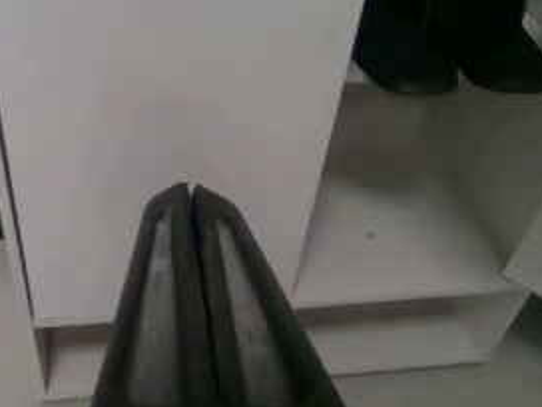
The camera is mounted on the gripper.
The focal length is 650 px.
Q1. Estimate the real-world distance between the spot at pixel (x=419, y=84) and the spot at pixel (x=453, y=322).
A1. I get 40.2 cm.

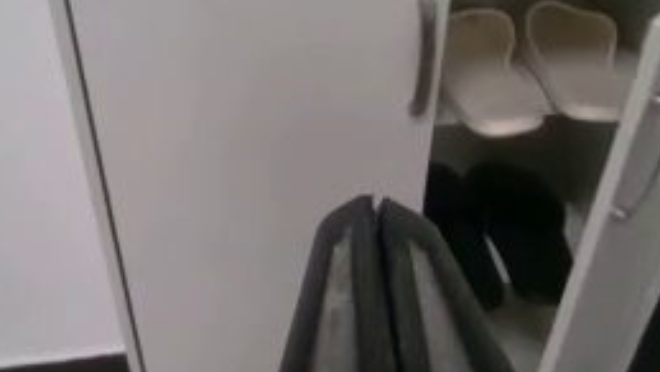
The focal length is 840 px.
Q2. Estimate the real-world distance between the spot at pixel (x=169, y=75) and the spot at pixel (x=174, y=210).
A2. I get 12.0 cm.

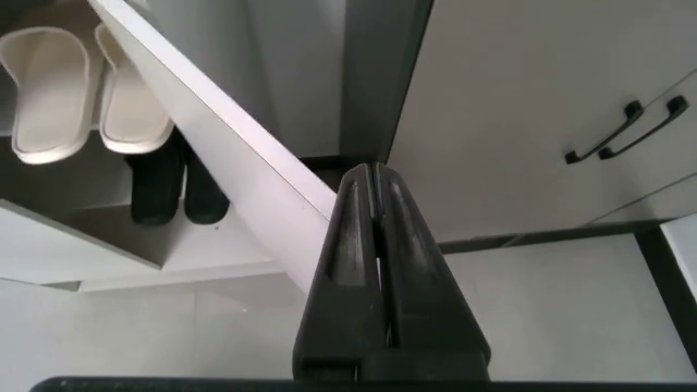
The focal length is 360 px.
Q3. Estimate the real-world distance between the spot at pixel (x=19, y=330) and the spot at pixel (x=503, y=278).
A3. I get 128.1 cm.

